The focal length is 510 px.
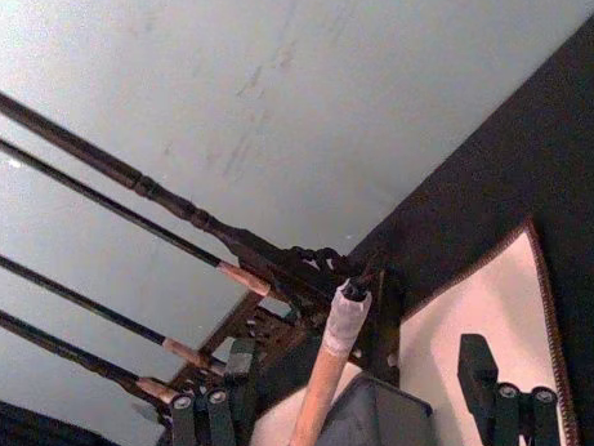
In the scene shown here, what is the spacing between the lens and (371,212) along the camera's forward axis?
515 mm

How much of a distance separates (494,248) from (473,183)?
0.089 meters

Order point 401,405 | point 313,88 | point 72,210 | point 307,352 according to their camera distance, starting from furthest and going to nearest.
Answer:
point 72,210, point 307,352, point 313,88, point 401,405

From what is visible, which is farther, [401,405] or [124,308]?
[124,308]

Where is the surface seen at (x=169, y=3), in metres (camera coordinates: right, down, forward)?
(-0.103, -0.178, 0.408)

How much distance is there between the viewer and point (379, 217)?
518 millimetres

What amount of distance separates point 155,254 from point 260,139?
0.784ft

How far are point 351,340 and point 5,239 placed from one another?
0.607 meters

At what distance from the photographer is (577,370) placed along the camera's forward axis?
214mm

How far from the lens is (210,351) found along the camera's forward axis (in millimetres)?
435

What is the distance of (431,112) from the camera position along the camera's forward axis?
1.389ft

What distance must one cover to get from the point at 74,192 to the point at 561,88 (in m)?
0.508

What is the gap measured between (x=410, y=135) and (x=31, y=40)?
35.0 cm

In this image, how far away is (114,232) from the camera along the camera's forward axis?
62.5 cm

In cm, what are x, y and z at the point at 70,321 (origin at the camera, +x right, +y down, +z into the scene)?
(-33.9, 14.7, 79.6)

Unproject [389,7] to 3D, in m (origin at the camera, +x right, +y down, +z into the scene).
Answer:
(0.070, -0.163, 0.370)

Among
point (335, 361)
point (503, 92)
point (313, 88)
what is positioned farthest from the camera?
point (313, 88)

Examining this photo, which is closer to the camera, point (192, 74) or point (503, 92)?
point (503, 92)

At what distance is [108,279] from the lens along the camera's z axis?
69.5 centimetres

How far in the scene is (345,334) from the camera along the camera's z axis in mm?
213

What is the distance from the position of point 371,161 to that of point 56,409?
88.5 cm

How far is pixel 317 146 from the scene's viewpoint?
18.70 inches
